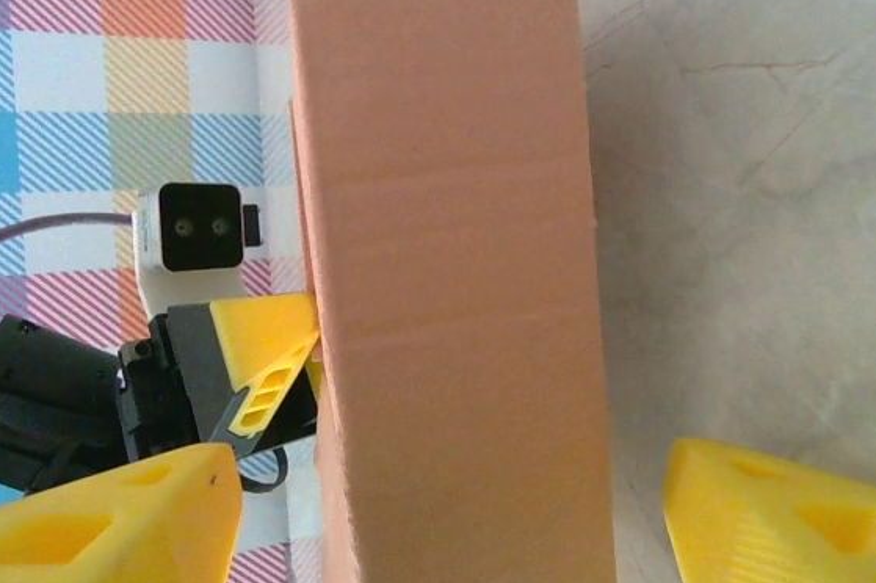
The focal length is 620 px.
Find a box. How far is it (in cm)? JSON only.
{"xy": [442, 223], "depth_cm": 8.0}
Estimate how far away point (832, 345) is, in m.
0.084
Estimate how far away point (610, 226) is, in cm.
12.7
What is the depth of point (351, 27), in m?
0.076
